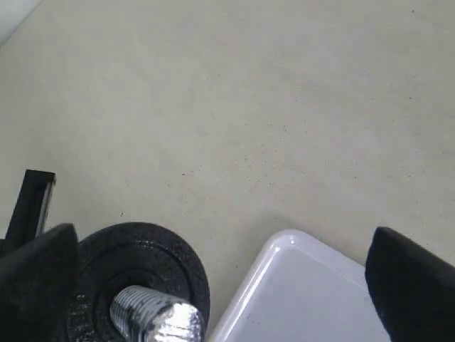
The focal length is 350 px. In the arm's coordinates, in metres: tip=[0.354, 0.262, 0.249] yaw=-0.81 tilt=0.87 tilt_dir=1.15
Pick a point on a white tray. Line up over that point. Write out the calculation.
White tray: at (302, 292)
Going straight down, the gripper lands at: (326, 294)
Gap right in the picture: about -0.023 m
Gap up in the picture: about 0.002 m
Picture right, in the arm's axes = (cos(yaw), sin(yaw)) = (cos(-0.81), sin(-0.81)) = (0.689, -0.724)
Picture up, in the arm's axes = (-sin(yaw), cos(yaw)) = (0.724, 0.689)
Move = gap right * picture right + gap up * picture up = -0.023 * (0.689, -0.724) + 0.002 * (0.724, 0.689) = (-0.014, 0.018) m
Target = tip + move = (0.354, 0.262) + (-0.014, 0.018) = (0.340, 0.280) m
Length of the move = sqrt((-0.014)^2 + 0.018^2) = 0.023 m
Lined up to begin with (within 0.02 m)? 0.023 >= 0.02, so no
